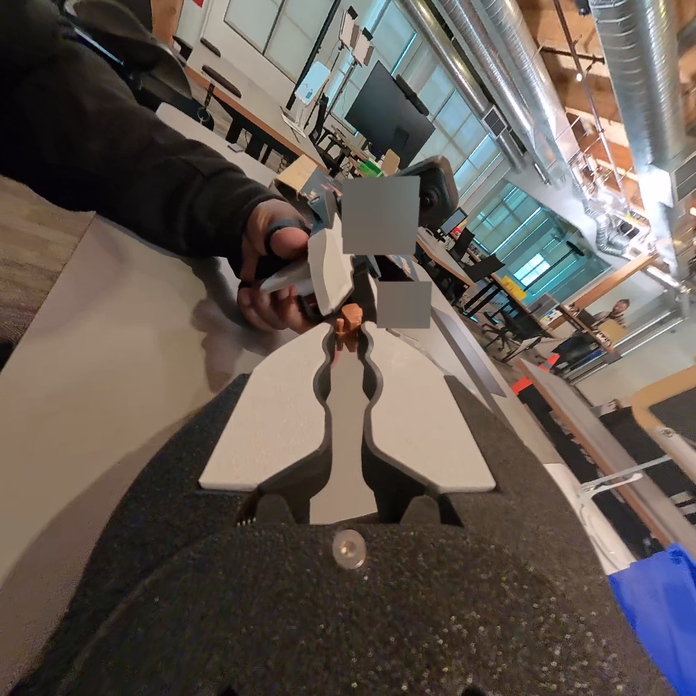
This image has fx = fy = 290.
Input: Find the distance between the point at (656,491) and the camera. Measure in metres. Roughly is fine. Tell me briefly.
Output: Somewhere near 1.6 meters.
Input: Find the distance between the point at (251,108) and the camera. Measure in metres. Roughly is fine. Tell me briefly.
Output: Somewhere near 1.5 meters.
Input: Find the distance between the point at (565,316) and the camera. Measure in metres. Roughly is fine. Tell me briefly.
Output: Somewhere near 4.7 meters.
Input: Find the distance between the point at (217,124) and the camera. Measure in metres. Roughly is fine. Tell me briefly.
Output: Somewhere near 3.1 meters.
